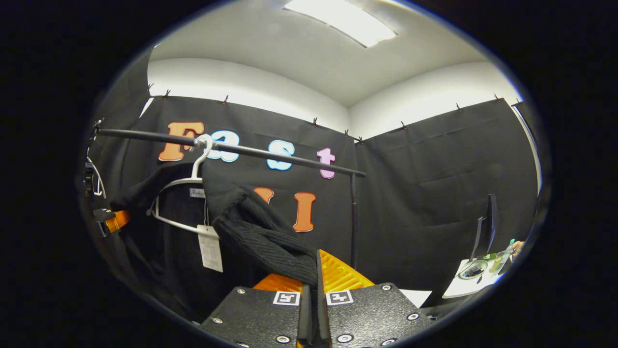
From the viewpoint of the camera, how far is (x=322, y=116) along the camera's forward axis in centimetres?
245.2

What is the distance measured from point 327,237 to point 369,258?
0.49 metres

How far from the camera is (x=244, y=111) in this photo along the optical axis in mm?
1018

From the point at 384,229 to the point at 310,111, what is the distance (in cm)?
218.5

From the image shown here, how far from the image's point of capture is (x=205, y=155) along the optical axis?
8.74 inches

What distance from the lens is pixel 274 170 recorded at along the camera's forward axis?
1.01m

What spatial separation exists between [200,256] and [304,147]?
1.13 metres

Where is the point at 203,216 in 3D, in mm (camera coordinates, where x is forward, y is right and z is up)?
(210, -181, -74)

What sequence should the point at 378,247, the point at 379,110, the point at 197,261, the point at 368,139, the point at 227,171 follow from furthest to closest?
the point at 379,110 → the point at 368,139 → the point at 378,247 → the point at 227,171 → the point at 197,261

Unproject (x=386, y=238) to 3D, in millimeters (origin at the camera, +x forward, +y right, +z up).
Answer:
(1083, 635, -575)

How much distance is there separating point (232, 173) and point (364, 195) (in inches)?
45.72

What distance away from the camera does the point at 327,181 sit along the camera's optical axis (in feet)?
4.12

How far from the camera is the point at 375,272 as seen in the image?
101.5cm

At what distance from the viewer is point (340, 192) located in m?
1.32

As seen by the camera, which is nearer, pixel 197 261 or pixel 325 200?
pixel 197 261

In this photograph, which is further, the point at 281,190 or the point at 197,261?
the point at 281,190

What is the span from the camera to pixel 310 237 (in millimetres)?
1025

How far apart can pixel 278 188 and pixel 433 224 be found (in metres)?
1.15

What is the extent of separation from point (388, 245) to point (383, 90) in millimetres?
2610

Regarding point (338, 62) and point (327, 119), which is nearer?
point (338, 62)

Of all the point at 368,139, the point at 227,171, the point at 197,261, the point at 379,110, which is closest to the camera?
the point at 197,261

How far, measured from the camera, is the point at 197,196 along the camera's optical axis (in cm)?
20.8

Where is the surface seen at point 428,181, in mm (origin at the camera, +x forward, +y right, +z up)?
(922, 898, -33)
